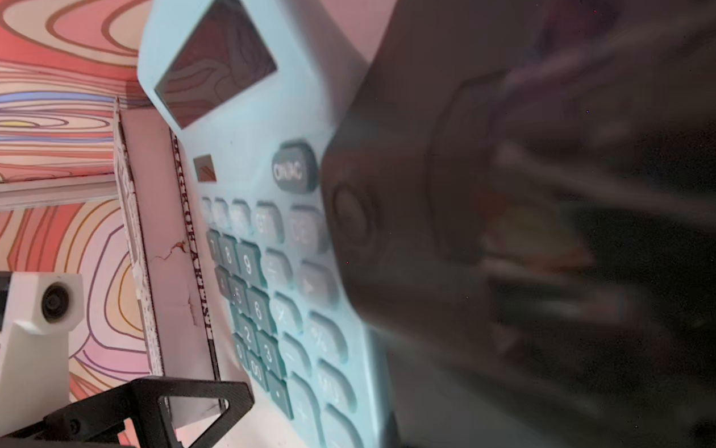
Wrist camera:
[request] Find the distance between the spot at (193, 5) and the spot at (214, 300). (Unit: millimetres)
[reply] 213 millimetres.
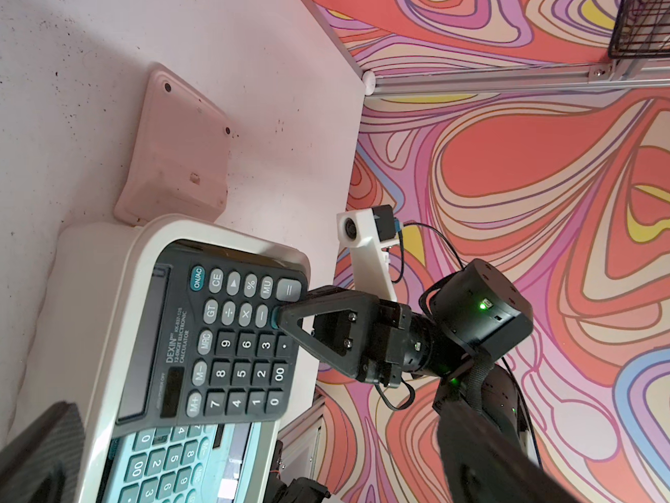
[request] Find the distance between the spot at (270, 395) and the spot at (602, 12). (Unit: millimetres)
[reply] 683 millimetres.
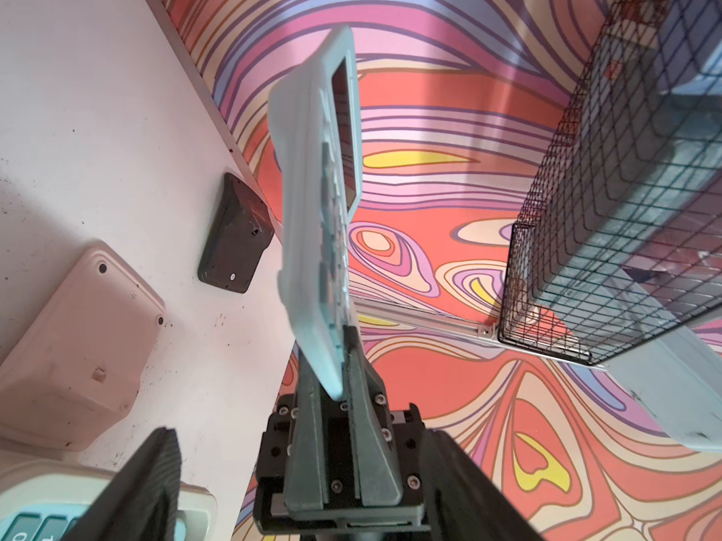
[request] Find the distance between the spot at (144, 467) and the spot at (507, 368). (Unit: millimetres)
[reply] 813 millimetres.
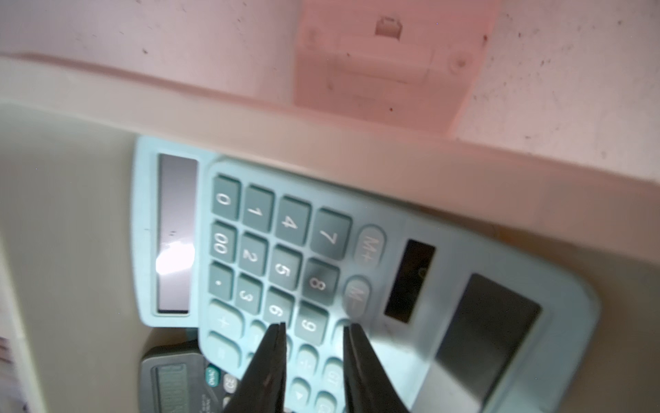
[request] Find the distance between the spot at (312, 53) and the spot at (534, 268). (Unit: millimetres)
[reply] 153 millimetres.
